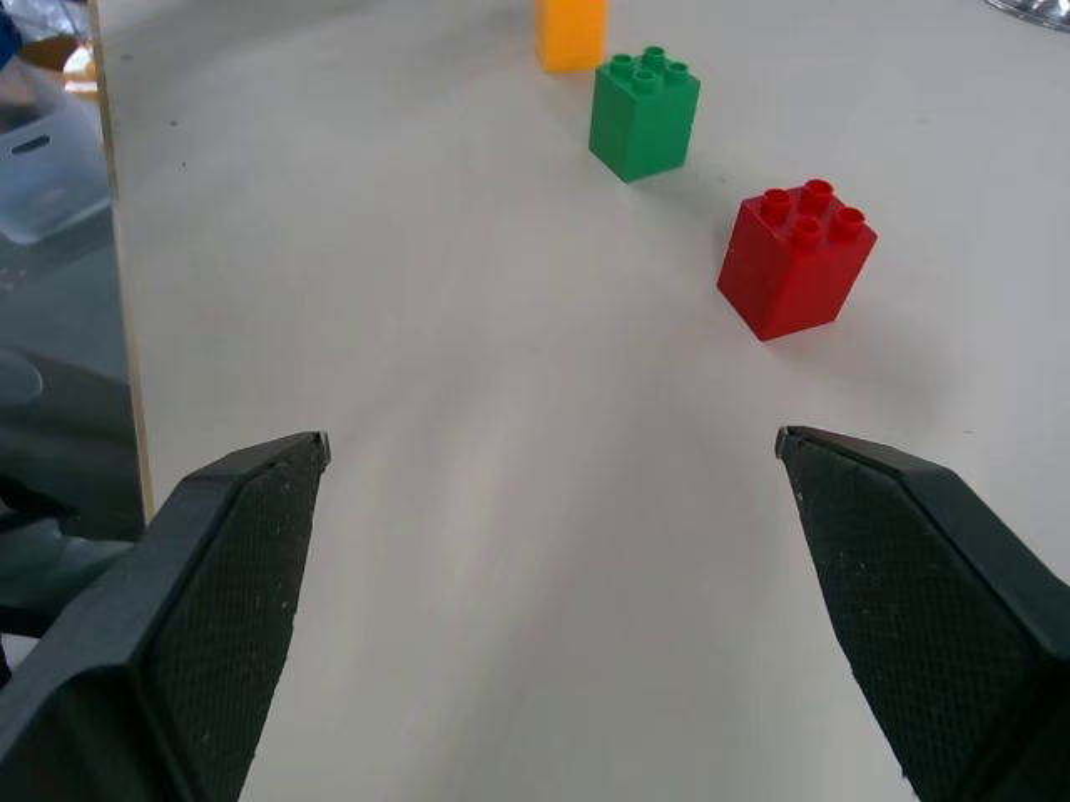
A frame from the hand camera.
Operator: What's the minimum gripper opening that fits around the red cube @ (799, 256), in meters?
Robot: My estimate is 0.044 meters.
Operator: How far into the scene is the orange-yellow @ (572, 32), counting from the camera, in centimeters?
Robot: About 33.1 centimeters from the camera.
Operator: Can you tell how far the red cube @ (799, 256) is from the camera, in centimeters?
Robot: Close to 20.2 centimeters.
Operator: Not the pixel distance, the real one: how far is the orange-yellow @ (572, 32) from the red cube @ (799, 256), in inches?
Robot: That's roughly 7.9 inches.
